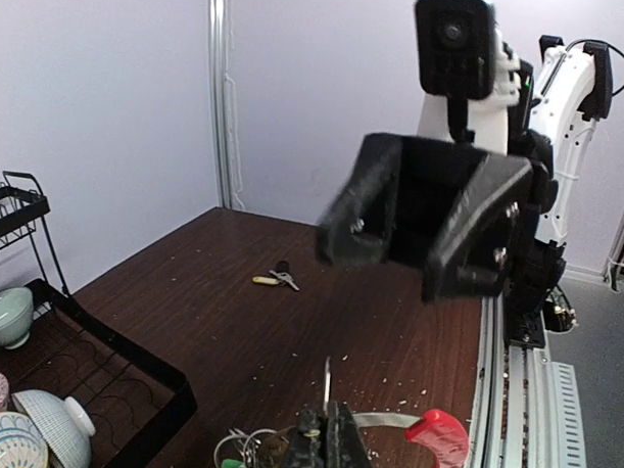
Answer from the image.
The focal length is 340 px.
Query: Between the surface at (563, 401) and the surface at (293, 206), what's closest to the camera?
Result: The surface at (563, 401)
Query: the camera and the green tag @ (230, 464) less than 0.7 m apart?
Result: Yep
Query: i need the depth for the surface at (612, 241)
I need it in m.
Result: 0.558 m
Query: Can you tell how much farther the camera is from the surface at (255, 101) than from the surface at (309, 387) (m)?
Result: 0.428 m
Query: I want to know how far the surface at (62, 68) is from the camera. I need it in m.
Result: 0.457 m
